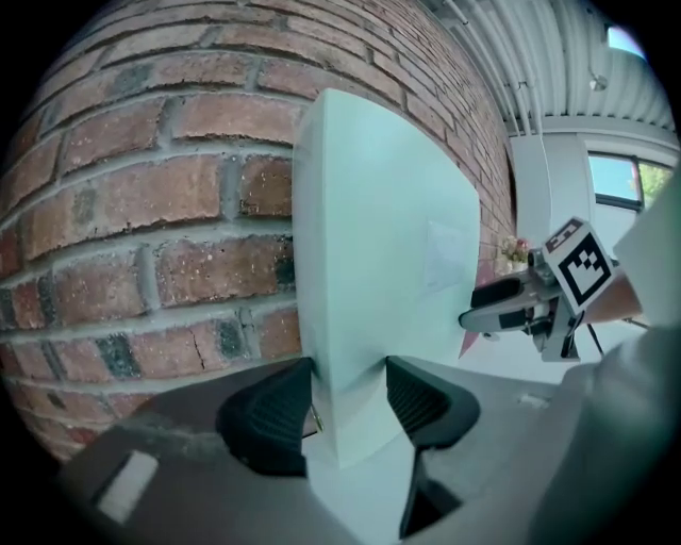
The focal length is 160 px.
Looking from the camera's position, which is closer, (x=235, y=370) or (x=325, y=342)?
(x=325, y=342)

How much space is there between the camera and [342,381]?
82 millimetres

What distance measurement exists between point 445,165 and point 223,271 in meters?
0.190

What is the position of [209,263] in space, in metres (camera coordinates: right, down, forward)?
(-0.092, -0.009, 0.090)

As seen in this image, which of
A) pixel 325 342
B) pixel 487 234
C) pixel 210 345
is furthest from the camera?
pixel 487 234

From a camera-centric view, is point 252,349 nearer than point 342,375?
No

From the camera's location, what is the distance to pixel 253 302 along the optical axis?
0.111 meters

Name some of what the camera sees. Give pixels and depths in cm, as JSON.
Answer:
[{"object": "box", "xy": [382, 246], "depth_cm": 8.3}]

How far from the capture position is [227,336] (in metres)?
0.103

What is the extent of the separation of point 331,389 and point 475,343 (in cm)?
44.4

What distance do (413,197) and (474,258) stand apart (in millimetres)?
121

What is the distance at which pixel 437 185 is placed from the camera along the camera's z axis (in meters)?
0.102

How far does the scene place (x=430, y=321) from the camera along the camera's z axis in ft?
0.386

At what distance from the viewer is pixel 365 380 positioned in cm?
9.1

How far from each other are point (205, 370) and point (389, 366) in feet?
0.467

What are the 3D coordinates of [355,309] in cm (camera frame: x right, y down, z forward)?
(0.6, 1.7, 8.0)

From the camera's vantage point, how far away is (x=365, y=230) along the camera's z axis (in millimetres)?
76

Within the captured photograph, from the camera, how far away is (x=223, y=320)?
10.1 centimetres
